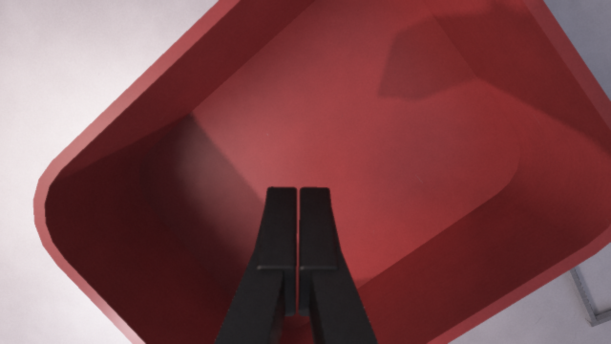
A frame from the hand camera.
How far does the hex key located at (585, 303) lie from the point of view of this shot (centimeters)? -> Approx. 19.7cm
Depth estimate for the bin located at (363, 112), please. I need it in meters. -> Approx. 0.186m
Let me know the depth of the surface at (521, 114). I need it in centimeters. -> Approx. 16.3cm
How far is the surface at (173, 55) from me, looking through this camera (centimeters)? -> Approx. 12.0cm
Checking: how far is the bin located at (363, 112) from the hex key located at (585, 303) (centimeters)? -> Approx. 17.0cm
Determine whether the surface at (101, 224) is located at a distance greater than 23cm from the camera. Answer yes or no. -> No
